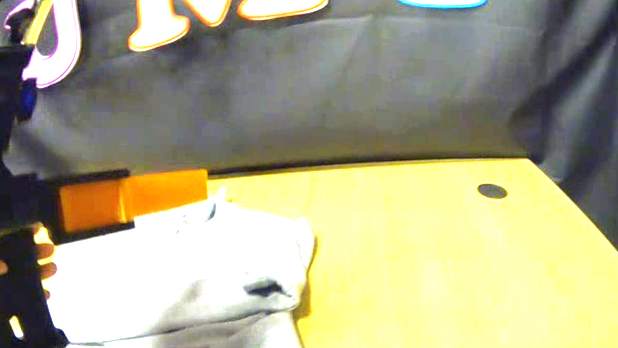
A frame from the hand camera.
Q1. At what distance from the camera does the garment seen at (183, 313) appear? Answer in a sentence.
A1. The range from the camera to the garment seen at (183, 313) is 30.4 cm.

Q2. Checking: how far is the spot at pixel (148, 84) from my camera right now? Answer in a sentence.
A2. The spot at pixel (148, 84) lies at roughly 60.8 cm from the camera.

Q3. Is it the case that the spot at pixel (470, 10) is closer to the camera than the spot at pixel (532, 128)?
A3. yes

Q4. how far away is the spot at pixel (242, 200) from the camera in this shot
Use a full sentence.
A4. The camera's distance to the spot at pixel (242, 200) comes out to 58.1 cm.

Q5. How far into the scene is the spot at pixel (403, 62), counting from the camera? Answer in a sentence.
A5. In camera coordinates, the spot at pixel (403, 62) has a depth of 55.1 cm.

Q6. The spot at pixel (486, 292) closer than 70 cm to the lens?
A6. yes

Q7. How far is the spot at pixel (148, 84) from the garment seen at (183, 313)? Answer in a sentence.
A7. The 3D distance between the spot at pixel (148, 84) and the garment seen at (183, 313) comes to 52.3 cm.

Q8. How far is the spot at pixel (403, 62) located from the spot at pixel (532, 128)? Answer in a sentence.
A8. The direct distance between the spot at pixel (403, 62) and the spot at pixel (532, 128) works out to 30.4 cm.

